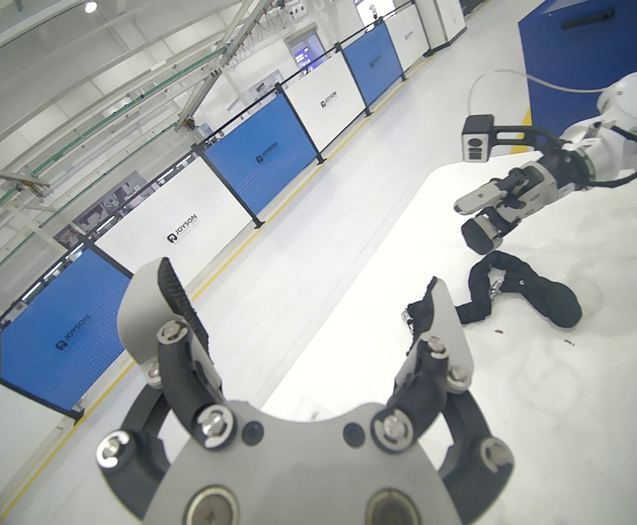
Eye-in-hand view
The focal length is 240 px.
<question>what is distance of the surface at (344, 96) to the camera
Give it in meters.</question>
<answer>Its depth is about 3.664 meters.</answer>
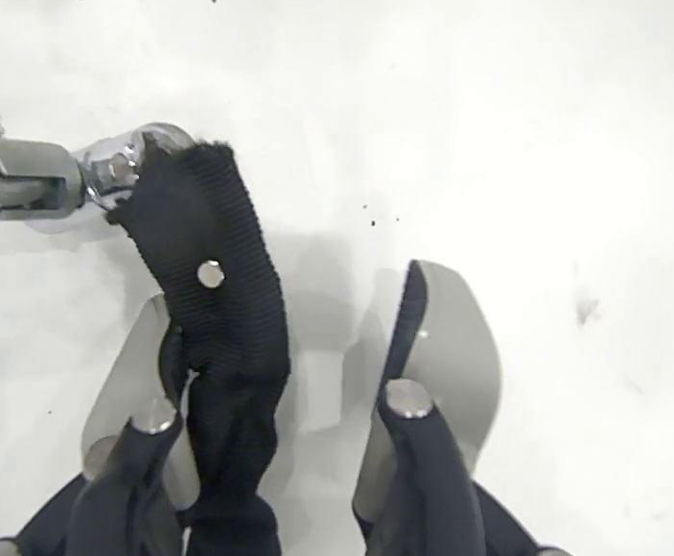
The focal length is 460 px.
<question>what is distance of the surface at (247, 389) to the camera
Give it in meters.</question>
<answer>Its depth is about 0.099 meters.</answer>
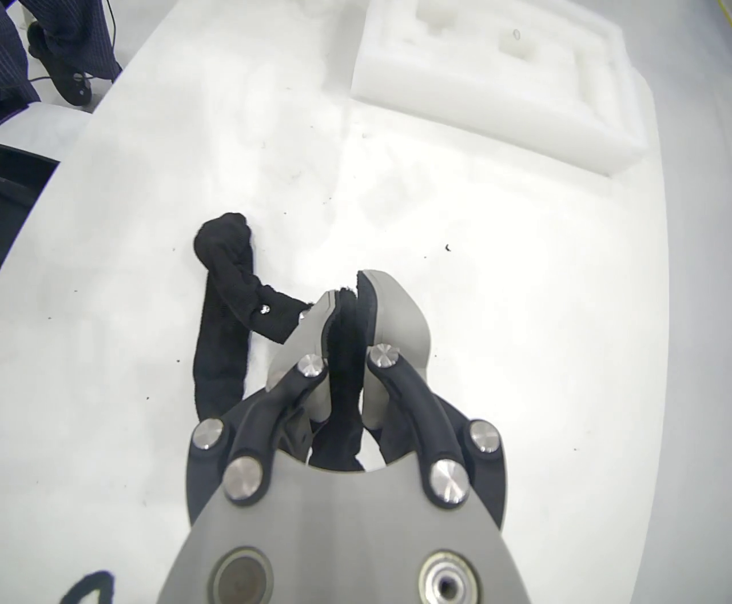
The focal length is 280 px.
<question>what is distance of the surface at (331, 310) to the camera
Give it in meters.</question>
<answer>Its depth is about 0.108 meters.</answer>
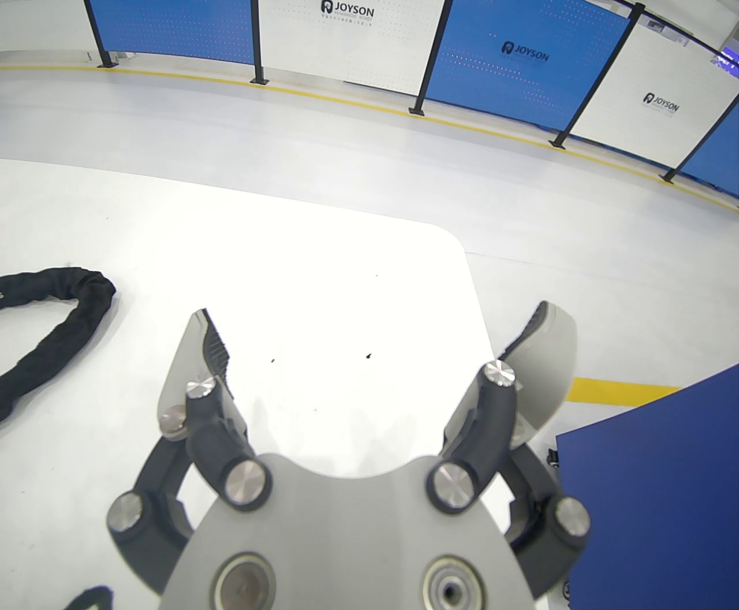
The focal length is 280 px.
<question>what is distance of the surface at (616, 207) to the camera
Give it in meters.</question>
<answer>Its depth is about 1.943 meters.</answer>
